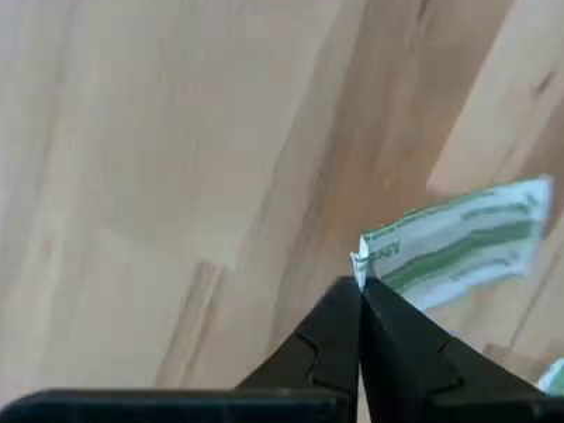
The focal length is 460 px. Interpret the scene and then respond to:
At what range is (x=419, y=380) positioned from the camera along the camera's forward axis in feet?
0.198

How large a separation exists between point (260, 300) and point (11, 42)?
10.4 centimetres

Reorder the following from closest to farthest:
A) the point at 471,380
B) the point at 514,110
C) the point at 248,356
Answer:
the point at 471,380 → the point at 514,110 → the point at 248,356

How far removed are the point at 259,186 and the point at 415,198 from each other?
0.048 metres

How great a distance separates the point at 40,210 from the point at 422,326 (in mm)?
123

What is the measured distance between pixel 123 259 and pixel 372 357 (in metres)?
0.094

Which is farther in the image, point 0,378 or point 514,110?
point 0,378

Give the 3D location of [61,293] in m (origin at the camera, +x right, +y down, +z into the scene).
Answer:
(-0.072, 0.027, 0.154)

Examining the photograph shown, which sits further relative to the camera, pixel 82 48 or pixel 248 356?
pixel 248 356

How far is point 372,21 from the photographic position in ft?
0.415

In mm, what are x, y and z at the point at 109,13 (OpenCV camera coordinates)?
(-47, -55, 131)

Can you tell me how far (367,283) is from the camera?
4.03 inches

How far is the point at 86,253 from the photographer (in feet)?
0.490

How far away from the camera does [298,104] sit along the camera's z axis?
134mm

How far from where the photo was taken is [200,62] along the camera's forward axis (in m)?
0.133

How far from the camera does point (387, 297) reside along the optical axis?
9.2 centimetres

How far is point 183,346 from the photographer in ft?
0.510

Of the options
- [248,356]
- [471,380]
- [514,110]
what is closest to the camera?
[471,380]

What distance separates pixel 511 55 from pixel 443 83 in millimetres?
20

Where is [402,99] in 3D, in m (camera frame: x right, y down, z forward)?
(0.035, -0.033, 0.131)

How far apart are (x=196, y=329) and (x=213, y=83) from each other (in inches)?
3.12

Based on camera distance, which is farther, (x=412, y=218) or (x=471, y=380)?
(x=412, y=218)

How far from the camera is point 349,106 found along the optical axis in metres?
0.133
